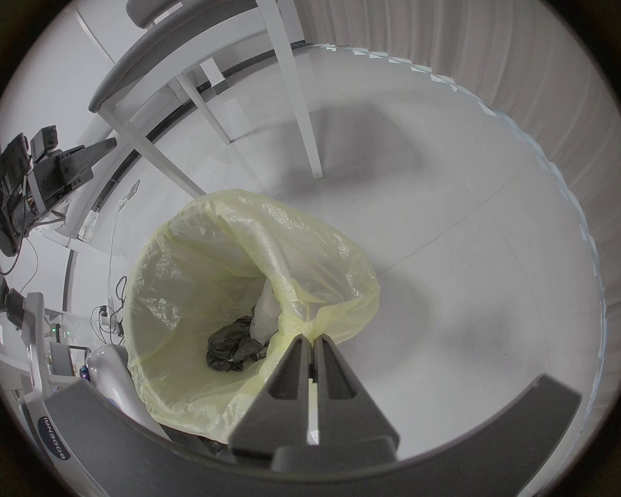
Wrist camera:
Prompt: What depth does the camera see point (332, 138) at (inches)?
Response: Maybe 18.9 inches.

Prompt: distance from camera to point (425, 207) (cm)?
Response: About 34.2 centimeters from the camera.

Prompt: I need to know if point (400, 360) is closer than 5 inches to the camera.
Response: no

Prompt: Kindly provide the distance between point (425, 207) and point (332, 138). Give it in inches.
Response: About 14.1 inches apart.

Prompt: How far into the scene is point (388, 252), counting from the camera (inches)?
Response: Approximately 13.0 inches.

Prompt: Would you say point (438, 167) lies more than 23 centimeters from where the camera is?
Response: yes

